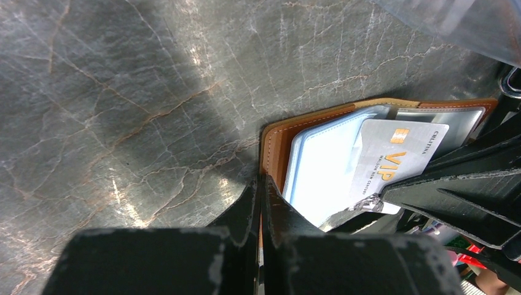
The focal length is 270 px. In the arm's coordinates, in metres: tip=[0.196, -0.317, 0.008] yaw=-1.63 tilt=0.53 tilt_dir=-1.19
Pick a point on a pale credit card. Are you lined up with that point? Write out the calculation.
Pale credit card: at (400, 142)
Where the gripper would land: (258, 178)
Gap right in the image ≈ 0.089 m
Gap up in the image ≈ 0.007 m
Image right, in the arm's axes = (cos(yaw), sin(yaw)) = (cos(-1.63), sin(-1.63)) = (-0.059, -0.998)
Image up, in the arm's axes = (-sin(yaw), cos(yaw)) = (0.998, -0.059)
Move = gap right * image right + gap up * image up = 0.089 * (-0.059, -0.998) + 0.007 * (0.998, -0.059) = (0.002, -0.089) m
Goal = tip + move = (0.196, -0.317) + (0.002, -0.089) = (0.198, -0.406) m
Distance to move = sqrt(0.002^2 + (-0.089)^2) = 0.089 m
Lined up (within 0.02 m)? 0.089 >= 0.02, so no
